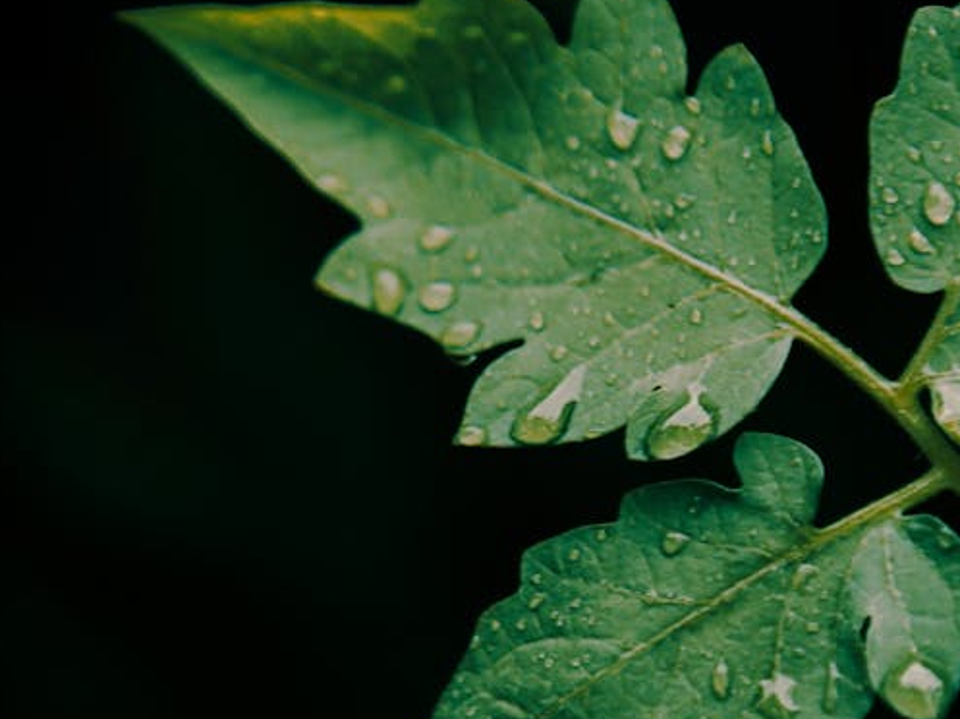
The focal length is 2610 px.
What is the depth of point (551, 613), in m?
0.190
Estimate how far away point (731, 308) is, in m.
0.196
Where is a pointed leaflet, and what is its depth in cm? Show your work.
Location: (537, 196)
Edge pixels: (153, 12), (785, 339)
Span in the image = sqrt((785 - 153)^2 + (339 - 12)^2) = 712 px
True span: about 5.2 cm
Distance = focal length * true span / span in the image = 2610 * 5.2 / 712 = 19.1 cm
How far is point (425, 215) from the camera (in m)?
0.188
